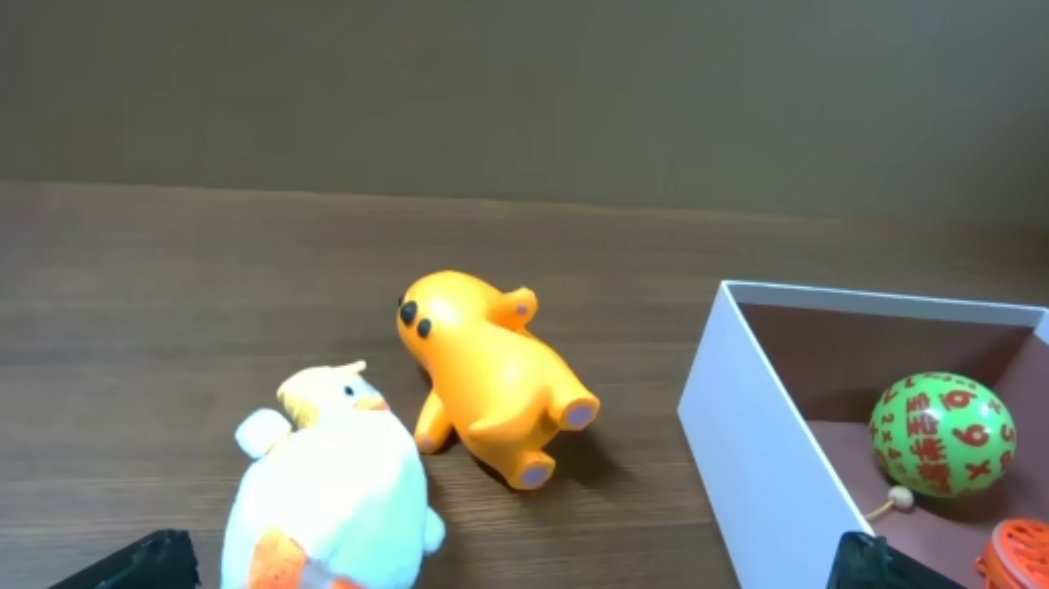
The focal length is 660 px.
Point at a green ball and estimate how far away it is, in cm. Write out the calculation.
Position in the image: (942, 419)
Opposite edges: (943, 372), (943, 496)
Span in the image = 496 - 372 = 124 px
Physical span ≈ 6.3 cm
Depth = focal length * physical span / span in the image = 660 * 6.3 / 124 = 33.5 cm
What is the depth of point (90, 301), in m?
0.42
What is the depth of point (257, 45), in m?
0.52
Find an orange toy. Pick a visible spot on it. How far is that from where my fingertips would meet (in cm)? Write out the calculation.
Where the fingertips would meet: pixel (509, 564), depth ≈ 9.5 cm
Orange toy: pixel (507, 397), depth ≈ 30.6 cm
Ahead = object depth - fingertip depth = 30.6 - 9.5 = 21.1 cm
Right of the fingertips ≈ -0.3 cm
Down from the fingertips ≈ -0.3 cm
Distance = sqrt(ahead^2 + right^2 + down^2) = sqrt(21.1^2 + (-0.3)^2 + (-0.3)^2) = 21.1 cm
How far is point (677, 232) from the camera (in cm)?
61.1
